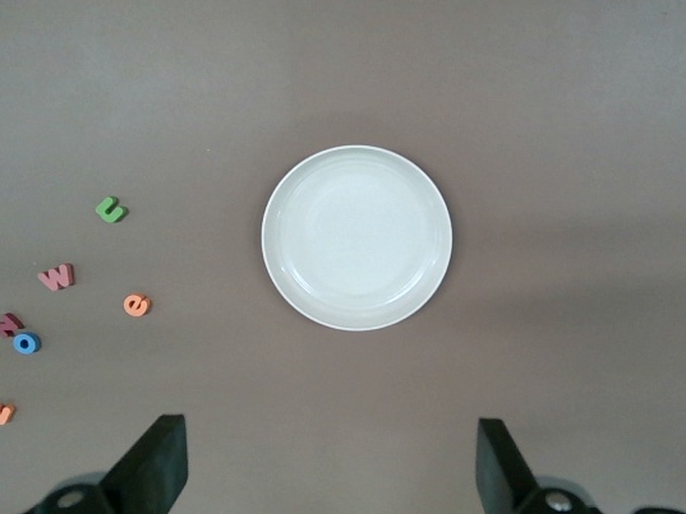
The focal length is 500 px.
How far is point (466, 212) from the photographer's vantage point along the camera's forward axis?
1.726ft

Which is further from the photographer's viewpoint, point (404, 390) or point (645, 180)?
point (404, 390)

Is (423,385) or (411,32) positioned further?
(423,385)

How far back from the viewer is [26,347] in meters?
0.602

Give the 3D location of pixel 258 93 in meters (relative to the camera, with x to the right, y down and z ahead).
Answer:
(-0.086, -0.168, 0.510)

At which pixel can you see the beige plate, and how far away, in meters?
(358, 237), 0.537 meters

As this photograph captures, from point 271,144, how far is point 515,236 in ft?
0.917

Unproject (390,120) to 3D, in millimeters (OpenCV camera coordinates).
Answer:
(49, -141, 508)

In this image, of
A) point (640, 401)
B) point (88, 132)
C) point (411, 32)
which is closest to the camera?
point (411, 32)

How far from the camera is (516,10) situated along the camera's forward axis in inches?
18.65

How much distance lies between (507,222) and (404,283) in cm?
13.0

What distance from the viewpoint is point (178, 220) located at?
549 mm

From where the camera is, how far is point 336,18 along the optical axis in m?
0.487

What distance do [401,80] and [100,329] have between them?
0.440 meters

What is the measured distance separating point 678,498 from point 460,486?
0.892ft

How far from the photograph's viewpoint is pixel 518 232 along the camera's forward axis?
1.730 feet

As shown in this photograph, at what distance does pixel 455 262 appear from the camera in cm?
54.0

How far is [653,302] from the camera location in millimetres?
536
